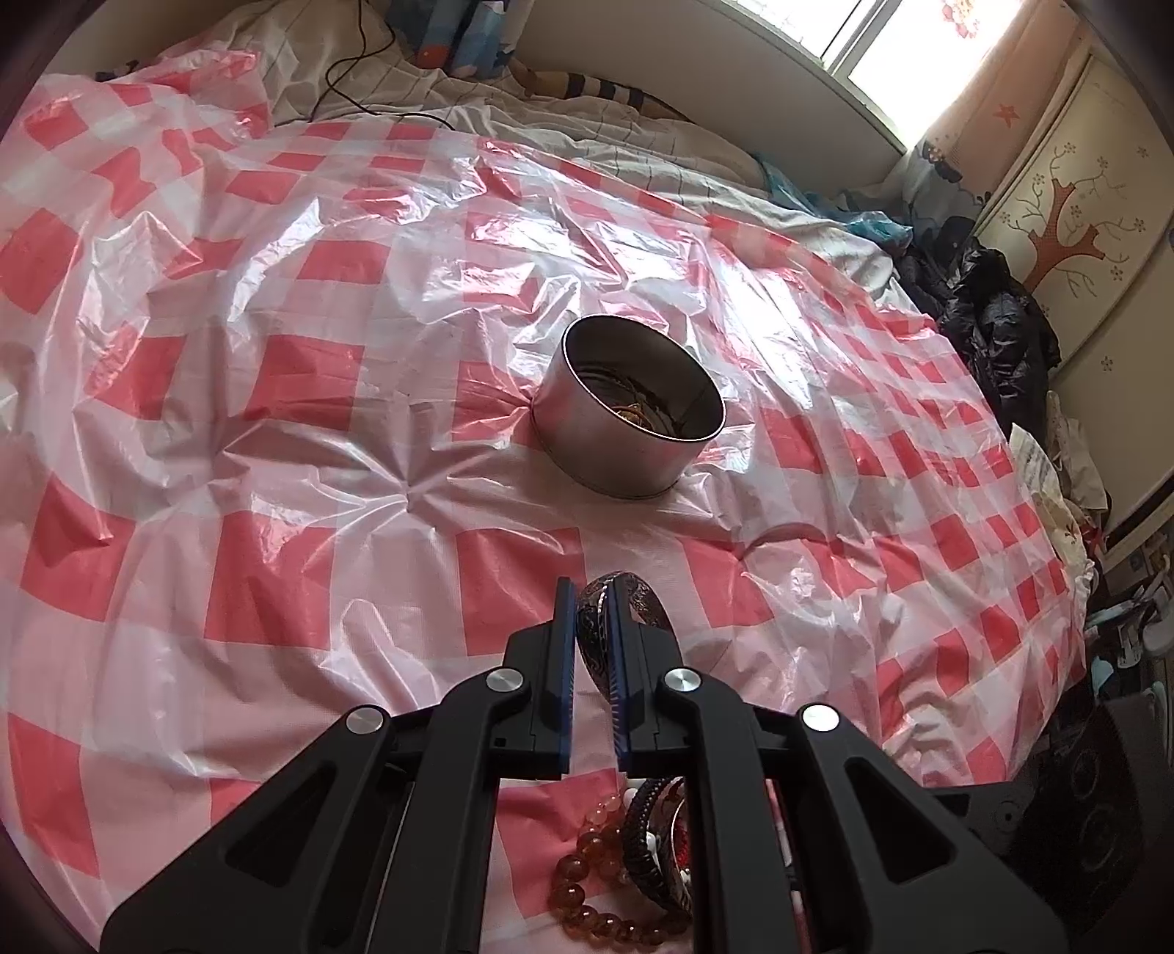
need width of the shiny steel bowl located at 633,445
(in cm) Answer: 8.7cm
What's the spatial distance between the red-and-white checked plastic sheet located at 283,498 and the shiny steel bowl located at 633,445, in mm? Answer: 161mm
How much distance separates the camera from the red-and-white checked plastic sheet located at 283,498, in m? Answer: 0.164m
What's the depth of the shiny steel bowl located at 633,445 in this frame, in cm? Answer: 21.1cm
